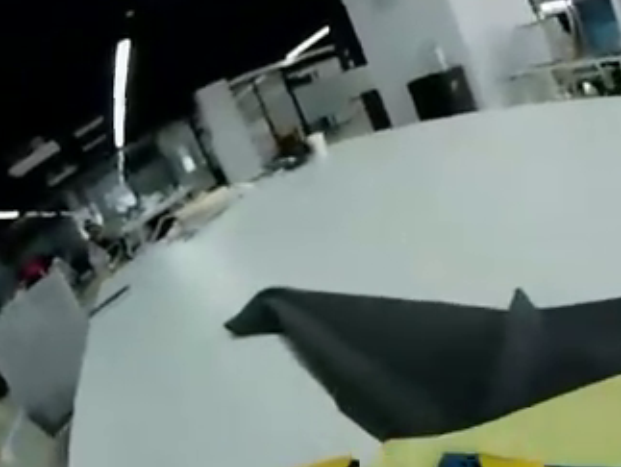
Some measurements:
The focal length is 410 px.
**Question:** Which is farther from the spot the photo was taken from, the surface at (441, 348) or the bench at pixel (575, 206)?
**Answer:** The bench at pixel (575, 206)

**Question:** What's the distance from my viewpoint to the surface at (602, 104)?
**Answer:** 67.6 centimeters

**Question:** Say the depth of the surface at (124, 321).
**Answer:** 73.2 centimeters

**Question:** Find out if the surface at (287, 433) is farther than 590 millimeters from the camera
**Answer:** Nope

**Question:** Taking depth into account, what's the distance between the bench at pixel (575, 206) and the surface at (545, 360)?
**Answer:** 23.0 centimeters

